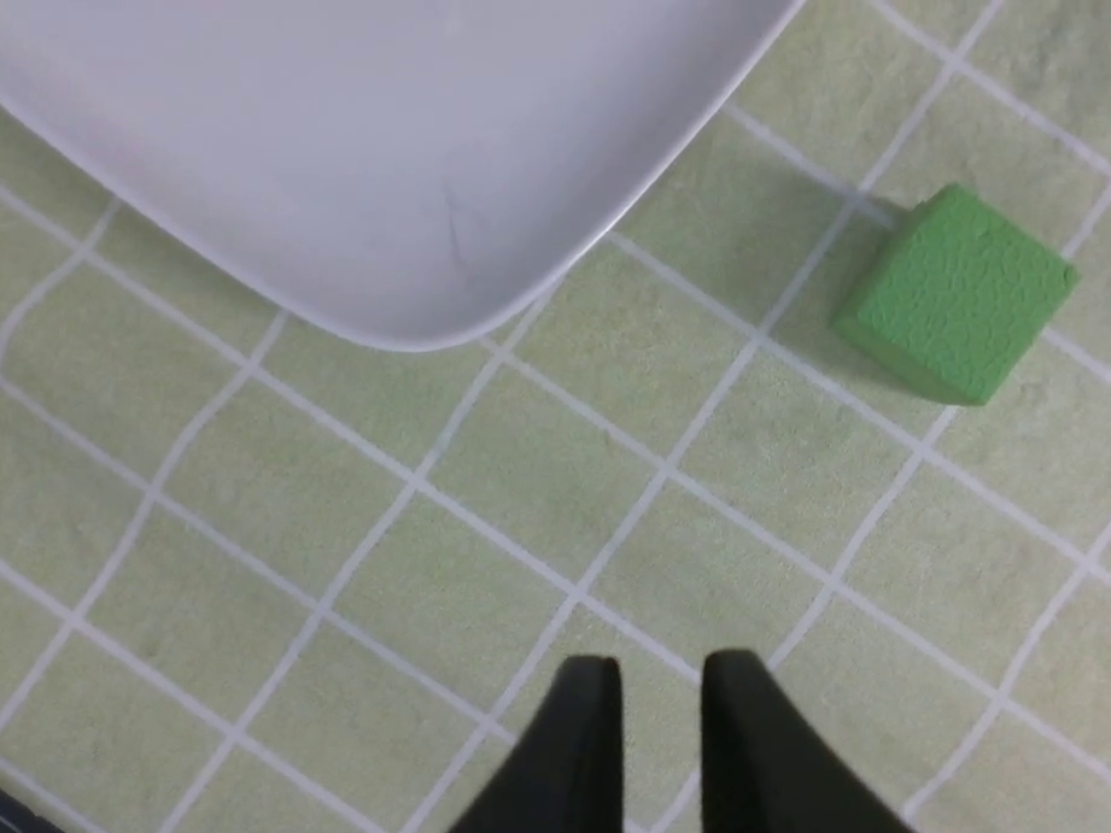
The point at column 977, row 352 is 1.4 in above the tabletop.
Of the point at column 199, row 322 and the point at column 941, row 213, the point at column 199, row 322 is lower.
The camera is 10.5 in above the tabletop.
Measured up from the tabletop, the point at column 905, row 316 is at 1.4 in.
